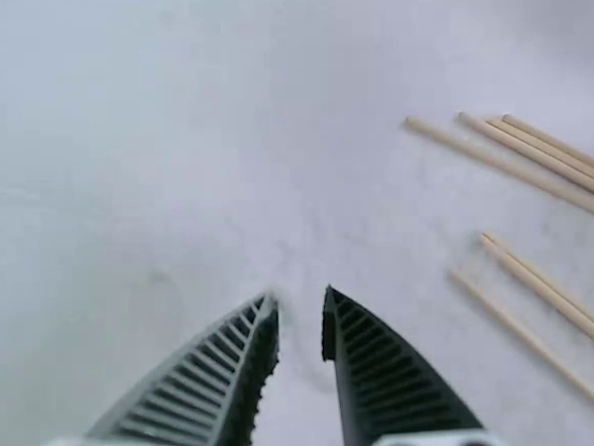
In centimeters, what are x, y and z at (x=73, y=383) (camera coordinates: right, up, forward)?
(-11.2, -8.1, 23.7)

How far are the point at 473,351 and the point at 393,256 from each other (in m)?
0.059

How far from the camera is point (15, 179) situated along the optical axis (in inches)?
11.43

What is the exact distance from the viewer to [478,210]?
0.809 feet

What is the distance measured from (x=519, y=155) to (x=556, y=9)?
0.373 feet

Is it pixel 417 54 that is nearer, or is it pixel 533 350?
pixel 533 350

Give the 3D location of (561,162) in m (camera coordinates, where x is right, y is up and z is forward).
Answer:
(0.143, 0.033, 0.250)

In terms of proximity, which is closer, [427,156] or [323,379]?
[323,379]

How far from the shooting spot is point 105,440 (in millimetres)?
79

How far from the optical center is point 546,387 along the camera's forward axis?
21.1cm

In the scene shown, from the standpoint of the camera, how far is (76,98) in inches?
12.24

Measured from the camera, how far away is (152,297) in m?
0.250

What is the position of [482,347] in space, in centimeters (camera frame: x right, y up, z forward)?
(8.8, -5.9, 22.0)

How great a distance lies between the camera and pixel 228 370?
0.328ft

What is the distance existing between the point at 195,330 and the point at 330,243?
83mm

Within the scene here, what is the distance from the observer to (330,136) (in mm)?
276

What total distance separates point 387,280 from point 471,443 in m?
0.163

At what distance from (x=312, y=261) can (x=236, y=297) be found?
0.044 meters

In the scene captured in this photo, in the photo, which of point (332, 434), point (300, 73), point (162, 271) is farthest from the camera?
point (300, 73)

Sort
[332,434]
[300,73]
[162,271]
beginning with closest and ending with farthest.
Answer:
[332,434], [162,271], [300,73]

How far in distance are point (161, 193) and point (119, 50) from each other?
12.1cm

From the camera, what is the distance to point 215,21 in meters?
0.324

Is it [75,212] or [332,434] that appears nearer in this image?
[332,434]
